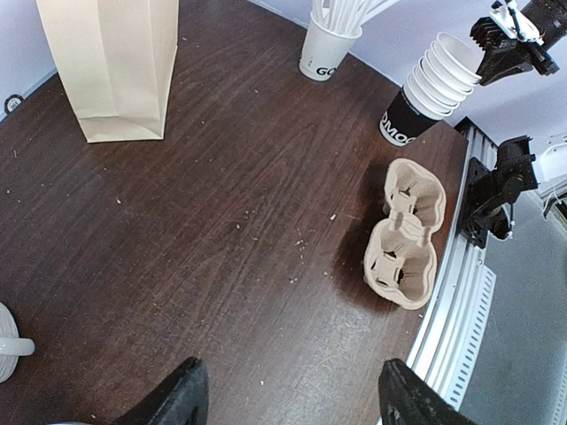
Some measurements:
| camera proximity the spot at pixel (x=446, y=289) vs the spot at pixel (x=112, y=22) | The spot at pixel (x=112, y=22) |
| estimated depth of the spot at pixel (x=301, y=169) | 40.5 cm |
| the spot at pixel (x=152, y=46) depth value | 23.2 cm |
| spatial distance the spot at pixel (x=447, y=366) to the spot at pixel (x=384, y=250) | 19.7 cm |
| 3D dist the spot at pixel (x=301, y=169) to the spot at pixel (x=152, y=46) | 24.7 cm |
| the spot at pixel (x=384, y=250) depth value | 38.8 cm |
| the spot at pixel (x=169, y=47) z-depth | 34.9 cm |
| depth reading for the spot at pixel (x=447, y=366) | 35.1 cm |
